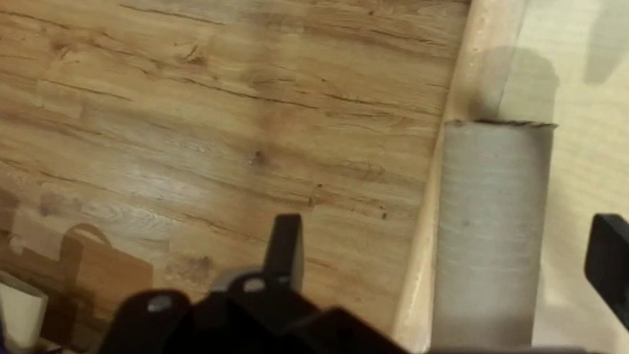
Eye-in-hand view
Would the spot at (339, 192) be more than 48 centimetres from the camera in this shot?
Yes.
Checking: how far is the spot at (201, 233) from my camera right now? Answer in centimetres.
126.0 centimetres.
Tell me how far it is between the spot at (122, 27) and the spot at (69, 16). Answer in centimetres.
15.5 centimetres.
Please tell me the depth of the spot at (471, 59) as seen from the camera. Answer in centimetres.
23.2 centimetres.
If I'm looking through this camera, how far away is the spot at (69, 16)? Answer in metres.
1.320 metres.
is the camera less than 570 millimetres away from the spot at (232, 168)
No.
